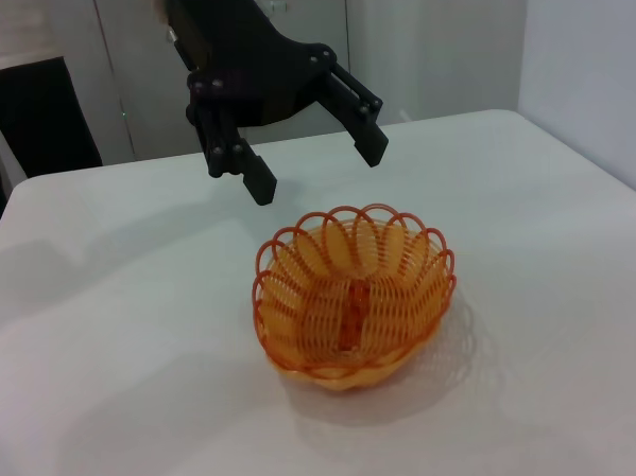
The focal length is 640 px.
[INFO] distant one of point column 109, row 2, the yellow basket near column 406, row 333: point column 109, row 2
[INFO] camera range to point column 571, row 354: 446 millimeters
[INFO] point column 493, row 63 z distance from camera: 938 millimeters
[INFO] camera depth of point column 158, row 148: 1795 millimeters
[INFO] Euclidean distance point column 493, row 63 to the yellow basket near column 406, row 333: 616 millimeters
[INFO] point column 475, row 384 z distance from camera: 425 millimeters
